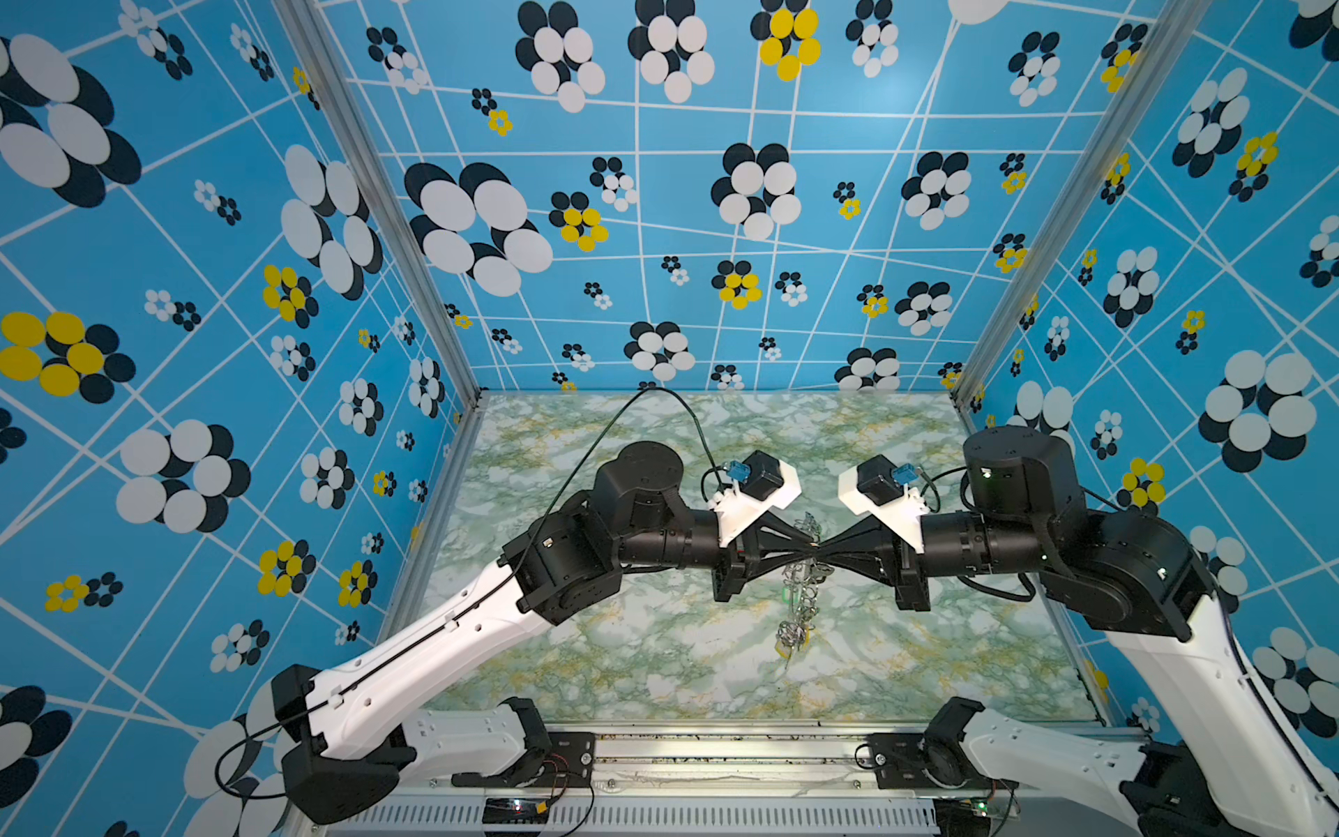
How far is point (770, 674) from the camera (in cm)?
82.8
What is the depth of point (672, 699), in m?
0.807
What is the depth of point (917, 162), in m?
0.864
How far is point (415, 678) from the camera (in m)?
0.397
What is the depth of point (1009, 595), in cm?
48.6
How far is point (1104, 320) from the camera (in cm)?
84.4
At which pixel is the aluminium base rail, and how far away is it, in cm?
(647, 782), 73.4 cm
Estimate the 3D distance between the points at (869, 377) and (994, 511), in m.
0.865
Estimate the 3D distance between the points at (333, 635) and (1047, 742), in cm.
97.5
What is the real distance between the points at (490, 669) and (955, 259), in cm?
112.4
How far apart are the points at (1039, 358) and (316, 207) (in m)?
1.275
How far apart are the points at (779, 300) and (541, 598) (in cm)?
84.3
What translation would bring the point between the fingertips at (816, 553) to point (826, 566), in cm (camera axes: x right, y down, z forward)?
1.3, 1.6, 0.9
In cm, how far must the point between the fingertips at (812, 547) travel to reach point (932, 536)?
11.4
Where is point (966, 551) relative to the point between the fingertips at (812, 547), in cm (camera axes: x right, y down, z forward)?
11.3, -1.4, -8.0
